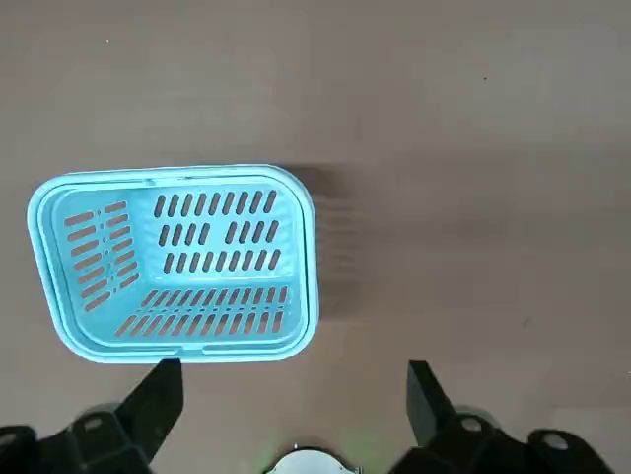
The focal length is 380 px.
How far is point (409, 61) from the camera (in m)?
0.534
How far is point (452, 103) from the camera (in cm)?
54.8
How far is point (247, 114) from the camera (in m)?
0.561
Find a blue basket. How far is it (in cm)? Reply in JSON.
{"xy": [187, 264], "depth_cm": 62.7}
